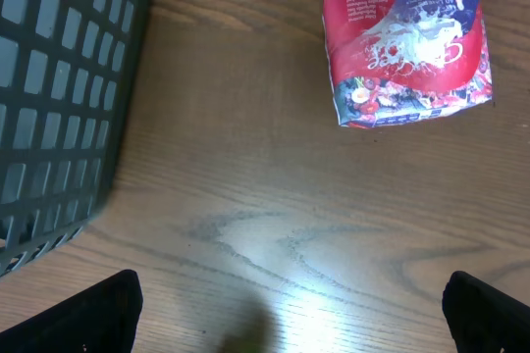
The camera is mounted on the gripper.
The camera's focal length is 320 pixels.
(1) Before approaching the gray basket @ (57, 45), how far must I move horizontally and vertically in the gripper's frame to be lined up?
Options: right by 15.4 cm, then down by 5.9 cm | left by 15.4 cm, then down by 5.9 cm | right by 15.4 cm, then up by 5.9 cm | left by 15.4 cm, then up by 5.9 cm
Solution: left by 15.4 cm, then up by 5.9 cm
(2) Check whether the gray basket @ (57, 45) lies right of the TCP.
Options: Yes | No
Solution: No
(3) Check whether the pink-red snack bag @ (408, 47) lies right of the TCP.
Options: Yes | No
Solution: Yes
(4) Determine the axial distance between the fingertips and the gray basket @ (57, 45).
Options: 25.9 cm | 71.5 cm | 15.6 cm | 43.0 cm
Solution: 15.6 cm
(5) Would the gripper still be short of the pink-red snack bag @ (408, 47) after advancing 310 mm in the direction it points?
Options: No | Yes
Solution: No
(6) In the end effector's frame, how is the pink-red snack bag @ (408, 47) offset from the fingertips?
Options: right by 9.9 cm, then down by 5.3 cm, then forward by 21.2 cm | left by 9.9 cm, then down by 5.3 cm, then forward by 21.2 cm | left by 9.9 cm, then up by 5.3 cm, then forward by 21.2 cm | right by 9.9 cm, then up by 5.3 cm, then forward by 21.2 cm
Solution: right by 9.9 cm, then up by 5.3 cm, then forward by 21.2 cm
